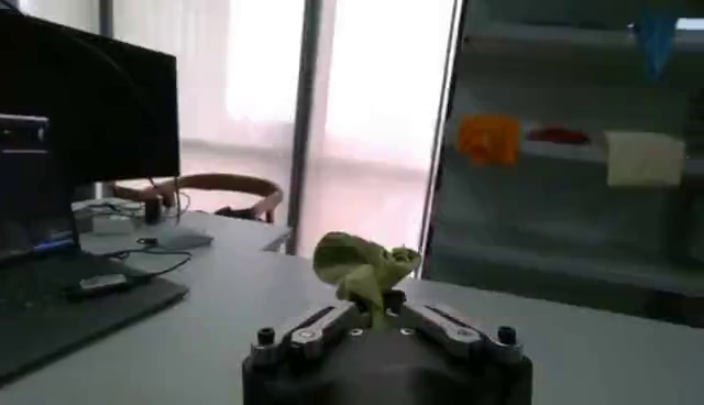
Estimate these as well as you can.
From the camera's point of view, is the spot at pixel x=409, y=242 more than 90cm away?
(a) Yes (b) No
(a)
